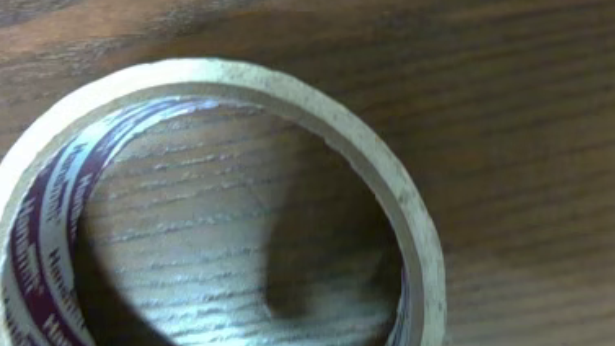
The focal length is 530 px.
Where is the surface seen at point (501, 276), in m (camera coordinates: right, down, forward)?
(0.044, 0.023, 0.114)

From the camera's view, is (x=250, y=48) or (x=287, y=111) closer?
(x=287, y=111)

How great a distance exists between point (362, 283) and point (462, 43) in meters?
0.057

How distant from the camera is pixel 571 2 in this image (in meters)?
0.109

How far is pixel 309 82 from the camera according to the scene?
0.383ft

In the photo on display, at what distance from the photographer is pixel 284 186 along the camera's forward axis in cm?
11.9

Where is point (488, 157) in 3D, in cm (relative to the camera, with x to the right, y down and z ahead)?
(4.0, -0.3, 11.3)

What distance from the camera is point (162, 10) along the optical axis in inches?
4.73

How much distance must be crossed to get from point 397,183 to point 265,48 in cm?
4.5

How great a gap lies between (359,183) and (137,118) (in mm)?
48

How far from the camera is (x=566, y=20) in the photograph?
0.109 metres

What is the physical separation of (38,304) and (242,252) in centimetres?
4.2

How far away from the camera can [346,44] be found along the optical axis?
115mm

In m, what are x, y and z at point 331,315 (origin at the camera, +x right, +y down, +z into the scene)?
(0.006, 0.033, 0.119)

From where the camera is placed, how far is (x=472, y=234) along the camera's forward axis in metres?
0.114

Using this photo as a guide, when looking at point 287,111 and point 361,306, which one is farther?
point 361,306

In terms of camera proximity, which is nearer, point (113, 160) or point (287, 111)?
point (287, 111)

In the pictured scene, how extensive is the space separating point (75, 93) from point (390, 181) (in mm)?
57

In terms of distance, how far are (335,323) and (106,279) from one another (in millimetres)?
53

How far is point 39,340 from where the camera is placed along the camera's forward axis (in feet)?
0.365

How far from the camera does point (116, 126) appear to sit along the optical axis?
0.363 ft
